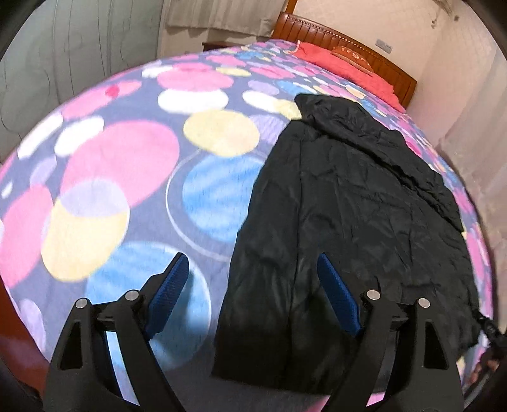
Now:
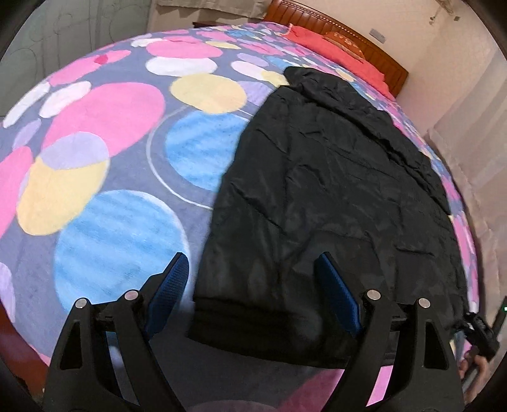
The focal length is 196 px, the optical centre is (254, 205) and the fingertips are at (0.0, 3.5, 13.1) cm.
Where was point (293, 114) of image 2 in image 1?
[305, 153]
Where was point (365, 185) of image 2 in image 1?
[376, 221]
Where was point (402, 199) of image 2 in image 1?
[412, 231]
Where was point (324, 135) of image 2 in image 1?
[336, 173]
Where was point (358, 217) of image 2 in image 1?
[366, 259]
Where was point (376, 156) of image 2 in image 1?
[388, 186]
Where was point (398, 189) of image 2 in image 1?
[409, 220]
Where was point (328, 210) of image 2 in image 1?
[338, 257]
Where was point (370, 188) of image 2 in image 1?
[381, 224]
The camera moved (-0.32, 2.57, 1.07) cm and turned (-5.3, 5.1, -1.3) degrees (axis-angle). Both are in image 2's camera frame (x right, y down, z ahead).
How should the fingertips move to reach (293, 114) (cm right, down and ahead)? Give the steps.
Same point in image 1: (305, 153)
Lens distortion: too large to triangulate
Depth ≈ 20.5 cm
Right of the camera ≈ 4.4 cm
Down from the camera ≈ -10.5 cm
From the fingertips = (right, down, depth) − fingertips = (4.4, -10.5, 20.5) − (0.0, 3.5, 13.1) = (4.4, -14.0, 7.4) cm
Between the fingers? no
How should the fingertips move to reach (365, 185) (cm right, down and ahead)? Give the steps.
Same point in image 1: (376, 221)
Lens distortion: too large to triangulate
Depth ≈ 17.0 cm
Right of the camera ≈ 10.9 cm
Down from the camera ≈ -2.0 cm
From the fingertips = (right, down, depth) − fingertips = (10.9, -2.0, 17.0) − (0.0, 3.5, 13.1) = (10.9, -5.5, 3.9) cm
Between the fingers? no
